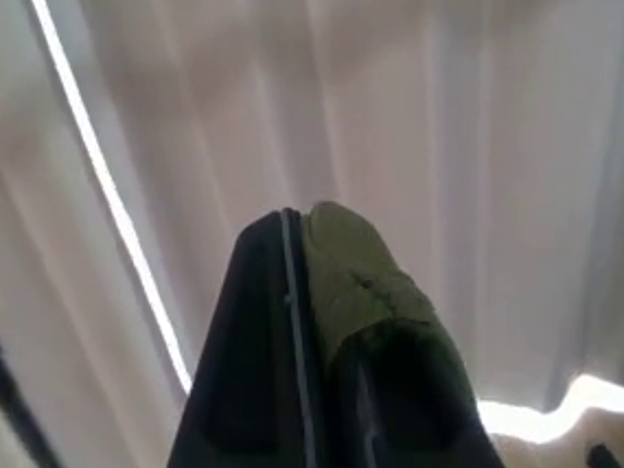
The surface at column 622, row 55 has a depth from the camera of 85.4 cm.
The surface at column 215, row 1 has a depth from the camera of 69.2 cm.
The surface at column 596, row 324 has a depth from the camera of 116.8 cm.
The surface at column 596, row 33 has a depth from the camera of 83.0 cm.
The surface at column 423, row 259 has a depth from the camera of 94.9 cm.
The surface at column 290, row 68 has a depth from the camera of 75.9 cm.
